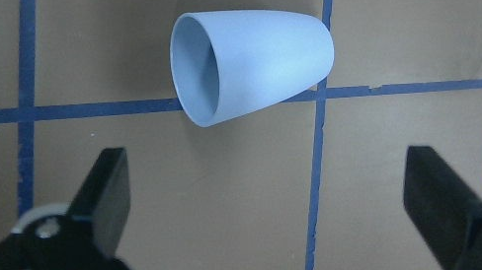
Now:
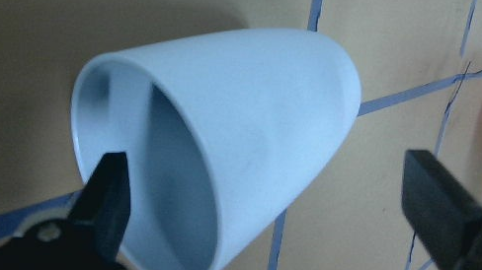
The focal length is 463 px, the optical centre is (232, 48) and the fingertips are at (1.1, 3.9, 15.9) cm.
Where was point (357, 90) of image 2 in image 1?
[324, 54]
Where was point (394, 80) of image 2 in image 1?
[419, 71]
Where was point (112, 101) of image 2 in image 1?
[190, 41]
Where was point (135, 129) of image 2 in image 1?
[200, 56]
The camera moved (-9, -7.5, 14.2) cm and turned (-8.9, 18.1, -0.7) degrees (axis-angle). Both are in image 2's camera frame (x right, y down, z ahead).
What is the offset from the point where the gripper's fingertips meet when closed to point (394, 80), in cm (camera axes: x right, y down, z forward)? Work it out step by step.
Same point in image 1: (419, 71)
Lens distortion: small
With the camera's turn undone = (419, 71) rotated by (8.9, -18.1, 0.7) degrees = (264, 0)
Shift in x = 264 - 394 = -130 px
Pixels from centre = 264 - 232 = 32 px
Depth = (focal length * move right - pixels from centre * move ahead) / shift = (463 * (-9) - 32 * 14.2) / (-130) = (-4167 - 454.4) / (-130) = -4621.4 / (-130) = 35.5 cm
Right of the camera = (x - centre x) * depth / focal length = (394 - 232) * 35.5 / 463 = 12.4 cm
Down from the camera = (y - centre y) * depth / focal length = (80 - 48) * 35.5 / 463 = 2.5 cm
Offset = (right, down, depth) - fingertips = (12.4, 2.5, 35.5) - (1.1, 3.9, 15.9) = (11.3, -1.4, 19.6) cm
Between the fingers? no
